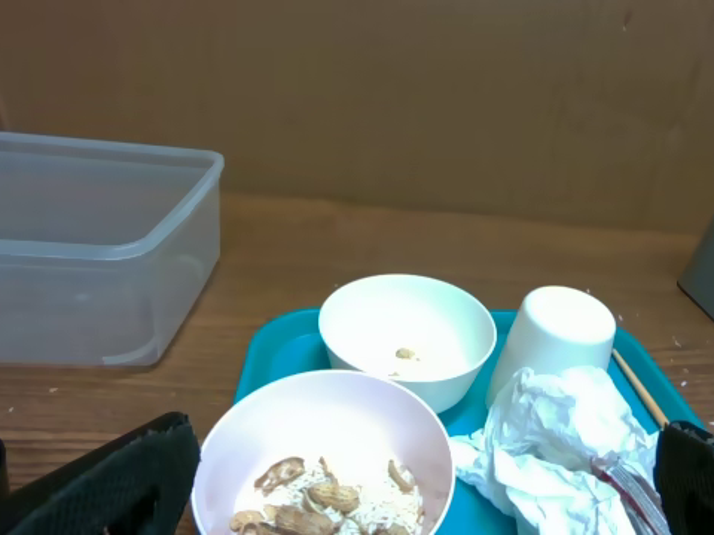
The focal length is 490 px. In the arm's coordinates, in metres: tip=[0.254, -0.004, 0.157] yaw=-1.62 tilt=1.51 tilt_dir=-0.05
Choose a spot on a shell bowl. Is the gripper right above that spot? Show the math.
Shell bowl: pixel (326, 452)
Where the gripper would land: below the image
Gap right in the image ≈ -0.037 m
Gap up in the image ≈ 0.117 m
Image right, in the arm's axes = (cos(yaw), sin(yaw)) = (cos(-1.62), sin(-1.62)) = (-0.049, -0.999)
Image up, in the arm's axes = (-sin(yaw), cos(yaw)) = (0.999, -0.049)
Move = gap right × image right + gap up × image up = -0.037 × (-0.049, -0.999) + 0.117 × (0.999, -0.049) = (0.119, 0.031) m
Target = tip + move = (0.254, -0.004) + (0.119, 0.031) = (0.373, 0.027) m
Distance to move = √(0.119² + 0.031²) = 0.123 m
Lined up (within 0.02 m)? 0.123 ≥ 0.02, so no
